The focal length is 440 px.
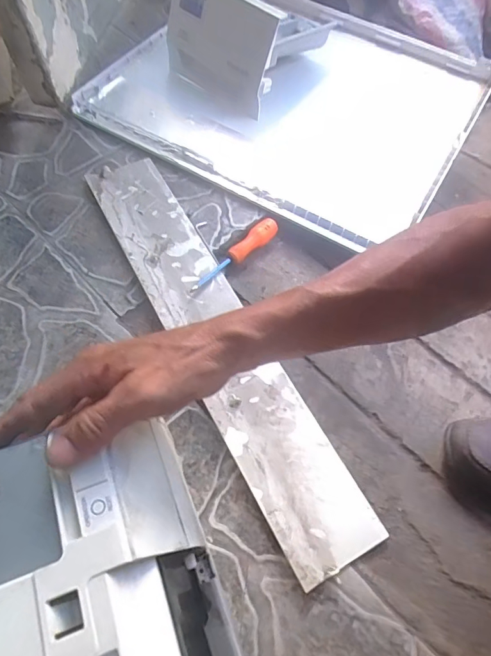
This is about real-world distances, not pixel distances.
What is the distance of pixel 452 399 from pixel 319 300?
0.34 metres

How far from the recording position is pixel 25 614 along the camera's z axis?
23.3cm

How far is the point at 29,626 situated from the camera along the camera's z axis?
230 millimetres

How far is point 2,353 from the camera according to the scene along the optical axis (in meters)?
0.55

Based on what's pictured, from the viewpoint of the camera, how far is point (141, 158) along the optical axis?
73.0 centimetres

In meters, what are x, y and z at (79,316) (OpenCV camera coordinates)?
(-0.218, -0.015, 0.580)

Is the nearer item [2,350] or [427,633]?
[427,633]

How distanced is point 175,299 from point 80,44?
51.7cm

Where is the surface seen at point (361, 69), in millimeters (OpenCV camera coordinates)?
(239, -531, 908)

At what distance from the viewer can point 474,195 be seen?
0.87 metres

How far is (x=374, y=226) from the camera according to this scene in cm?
117.2

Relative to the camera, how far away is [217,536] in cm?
45.9

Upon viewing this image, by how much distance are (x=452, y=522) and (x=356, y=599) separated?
13.9 centimetres

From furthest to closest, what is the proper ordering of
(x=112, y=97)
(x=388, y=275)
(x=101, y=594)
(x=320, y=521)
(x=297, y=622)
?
(x=112, y=97) > (x=320, y=521) > (x=297, y=622) > (x=388, y=275) > (x=101, y=594)

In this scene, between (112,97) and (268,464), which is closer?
(268,464)

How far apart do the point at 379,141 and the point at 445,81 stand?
0.563ft

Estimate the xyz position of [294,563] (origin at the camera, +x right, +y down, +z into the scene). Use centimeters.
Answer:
(4.9, 23.4, 44.1)

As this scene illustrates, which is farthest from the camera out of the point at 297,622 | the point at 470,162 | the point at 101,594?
the point at 470,162

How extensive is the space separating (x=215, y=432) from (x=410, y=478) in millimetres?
231

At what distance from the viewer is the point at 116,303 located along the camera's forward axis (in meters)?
0.59

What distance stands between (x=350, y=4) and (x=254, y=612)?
189.5cm

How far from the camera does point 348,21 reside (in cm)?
94.4
